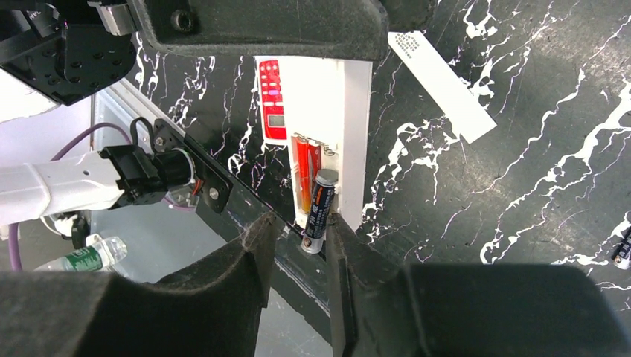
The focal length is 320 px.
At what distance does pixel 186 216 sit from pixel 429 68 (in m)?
0.50

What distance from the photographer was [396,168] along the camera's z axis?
35.6 centimetres

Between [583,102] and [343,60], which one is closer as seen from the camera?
[343,60]

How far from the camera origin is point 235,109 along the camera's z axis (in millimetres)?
462

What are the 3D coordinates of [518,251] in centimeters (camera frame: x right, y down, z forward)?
(19.7, 6.8, 31.2)

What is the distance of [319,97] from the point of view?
114 millimetres

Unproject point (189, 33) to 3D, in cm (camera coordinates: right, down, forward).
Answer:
(-4.4, -5.1, 11.1)

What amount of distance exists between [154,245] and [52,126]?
12.48 inches

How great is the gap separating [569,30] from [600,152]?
10.1cm

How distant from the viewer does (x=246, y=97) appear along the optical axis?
444 mm

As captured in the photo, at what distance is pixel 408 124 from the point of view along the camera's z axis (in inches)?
13.24

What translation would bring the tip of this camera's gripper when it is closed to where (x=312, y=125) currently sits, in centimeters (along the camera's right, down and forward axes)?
(0.7, -3.9, -2.5)

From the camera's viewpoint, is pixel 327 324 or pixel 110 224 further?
pixel 110 224

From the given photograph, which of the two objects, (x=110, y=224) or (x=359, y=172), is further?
(x=110, y=224)

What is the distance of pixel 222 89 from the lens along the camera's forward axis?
0.47m

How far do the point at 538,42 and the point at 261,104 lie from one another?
0.29m

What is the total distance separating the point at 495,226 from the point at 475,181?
5.0cm

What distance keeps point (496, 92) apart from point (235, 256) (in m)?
0.29

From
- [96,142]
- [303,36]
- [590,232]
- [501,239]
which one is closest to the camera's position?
[303,36]

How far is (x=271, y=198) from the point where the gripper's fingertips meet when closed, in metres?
0.33

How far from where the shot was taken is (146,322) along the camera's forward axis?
0.05m

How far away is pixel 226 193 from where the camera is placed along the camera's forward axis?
0.52 metres

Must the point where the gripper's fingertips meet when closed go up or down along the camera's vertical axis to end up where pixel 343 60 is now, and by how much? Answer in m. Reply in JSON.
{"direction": "up", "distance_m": 0.056}

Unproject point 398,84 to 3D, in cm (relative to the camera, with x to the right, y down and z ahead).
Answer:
(8.4, -10.0, 33.0)

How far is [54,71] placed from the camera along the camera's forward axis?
0.19 metres

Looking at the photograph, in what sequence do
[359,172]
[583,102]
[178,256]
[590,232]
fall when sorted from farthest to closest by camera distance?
1. [178,256]
2. [590,232]
3. [583,102]
4. [359,172]

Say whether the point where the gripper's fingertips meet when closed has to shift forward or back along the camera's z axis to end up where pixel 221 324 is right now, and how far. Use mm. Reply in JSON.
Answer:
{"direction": "back", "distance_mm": 76}
